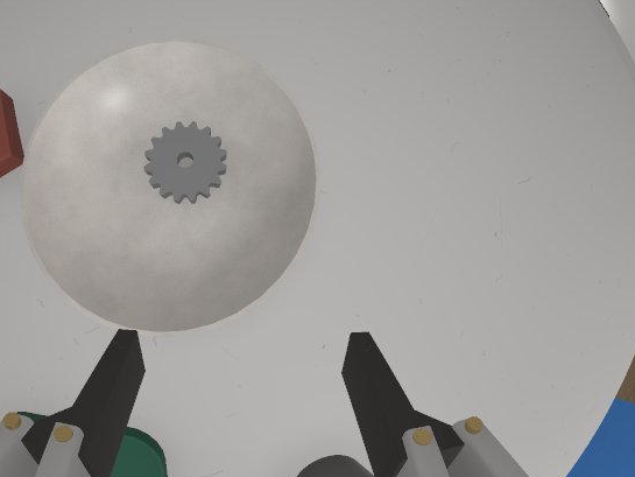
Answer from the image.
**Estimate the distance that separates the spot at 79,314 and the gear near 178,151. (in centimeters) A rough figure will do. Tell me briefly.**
distance from the spot at 79,314 to the gear near 178,151 is roughly 13cm

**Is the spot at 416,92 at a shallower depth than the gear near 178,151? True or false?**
false

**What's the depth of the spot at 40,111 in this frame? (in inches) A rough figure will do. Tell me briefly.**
The spot at 40,111 sits 7in from the camera.

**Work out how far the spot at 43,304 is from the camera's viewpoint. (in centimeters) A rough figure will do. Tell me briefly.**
In this image, the depth of the spot at 43,304 is roughly 17cm.

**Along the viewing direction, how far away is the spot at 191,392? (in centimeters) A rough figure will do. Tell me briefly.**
Measured from the camera, the spot at 191,392 is 20cm away.

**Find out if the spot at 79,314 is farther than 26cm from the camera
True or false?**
false

